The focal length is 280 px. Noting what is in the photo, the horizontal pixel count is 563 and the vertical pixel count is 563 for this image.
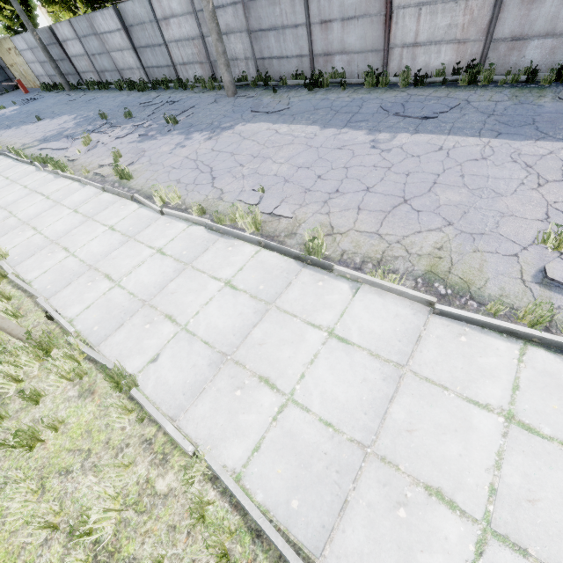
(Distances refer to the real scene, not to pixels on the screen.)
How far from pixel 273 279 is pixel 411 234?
2468 mm

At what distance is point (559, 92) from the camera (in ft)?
23.7

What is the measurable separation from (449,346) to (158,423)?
364 cm

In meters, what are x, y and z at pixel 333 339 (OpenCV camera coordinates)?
(0.69, 0.78, 3.73)

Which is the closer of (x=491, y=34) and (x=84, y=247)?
(x=84, y=247)

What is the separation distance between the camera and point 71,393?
3914 mm

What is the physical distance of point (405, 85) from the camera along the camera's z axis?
951cm

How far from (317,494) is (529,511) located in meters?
1.76

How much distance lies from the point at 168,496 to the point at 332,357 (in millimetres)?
2303

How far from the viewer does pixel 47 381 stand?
4.12m

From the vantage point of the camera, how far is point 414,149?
6664 mm

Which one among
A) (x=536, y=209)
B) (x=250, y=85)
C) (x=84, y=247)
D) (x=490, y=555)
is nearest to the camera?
(x=490, y=555)

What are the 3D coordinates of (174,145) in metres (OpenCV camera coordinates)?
(-3.72, -4.73, 9.80)

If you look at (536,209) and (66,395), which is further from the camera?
(536,209)

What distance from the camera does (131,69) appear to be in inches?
709

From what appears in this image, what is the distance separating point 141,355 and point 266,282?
7.12ft

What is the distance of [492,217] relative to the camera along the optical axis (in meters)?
4.70

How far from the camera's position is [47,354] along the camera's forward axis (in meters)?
4.33

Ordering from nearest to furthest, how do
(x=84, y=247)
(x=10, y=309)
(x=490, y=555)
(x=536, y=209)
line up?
(x=490, y=555) < (x=536, y=209) < (x=10, y=309) < (x=84, y=247)

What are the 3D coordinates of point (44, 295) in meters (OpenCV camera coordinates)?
(-4.64, 0.27, 5.50)

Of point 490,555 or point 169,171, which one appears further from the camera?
point 169,171

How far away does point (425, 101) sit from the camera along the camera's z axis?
841 centimetres

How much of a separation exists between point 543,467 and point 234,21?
16719mm
